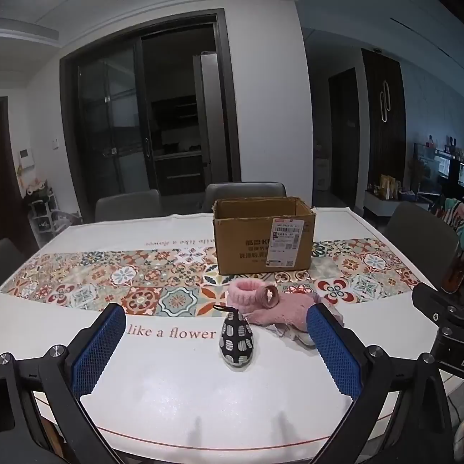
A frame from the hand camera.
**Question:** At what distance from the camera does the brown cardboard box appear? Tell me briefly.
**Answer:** 47.0 cm or so.

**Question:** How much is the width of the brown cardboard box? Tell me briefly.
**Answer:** That'd be about 23.0 cm.

